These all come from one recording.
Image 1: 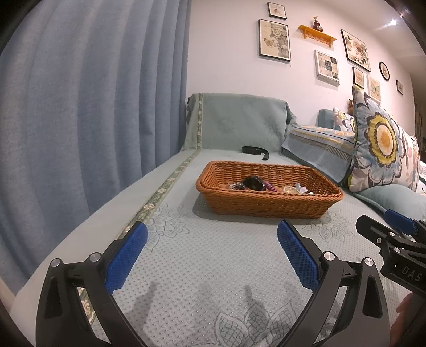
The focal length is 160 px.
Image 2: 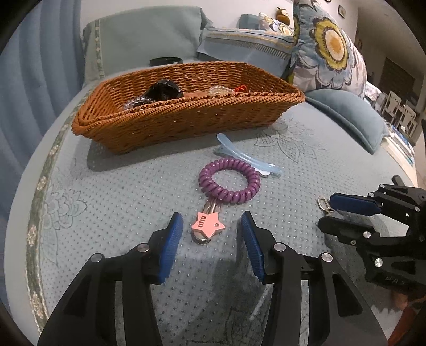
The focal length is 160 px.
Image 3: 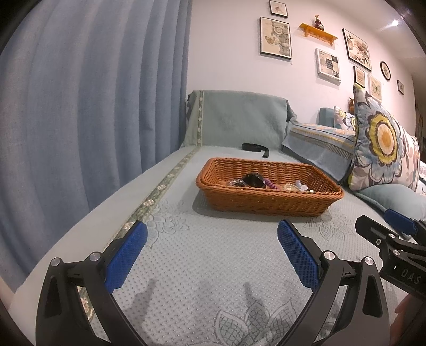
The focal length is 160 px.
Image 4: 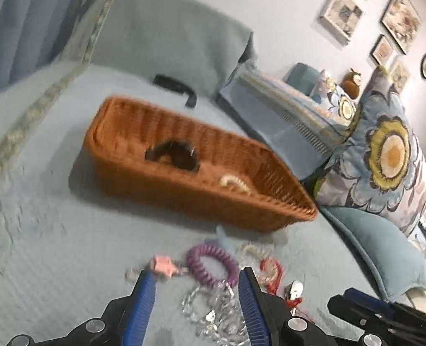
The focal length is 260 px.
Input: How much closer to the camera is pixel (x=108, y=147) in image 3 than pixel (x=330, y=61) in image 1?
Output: 0.602m
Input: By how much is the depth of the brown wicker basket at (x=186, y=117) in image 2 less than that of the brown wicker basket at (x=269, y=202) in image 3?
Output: 0.114m
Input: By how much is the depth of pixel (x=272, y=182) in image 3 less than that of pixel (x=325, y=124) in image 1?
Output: 0.770m
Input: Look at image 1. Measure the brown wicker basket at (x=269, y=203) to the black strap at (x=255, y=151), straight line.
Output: 0.849m
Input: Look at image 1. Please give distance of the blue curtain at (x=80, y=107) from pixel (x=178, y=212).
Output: 0.391m
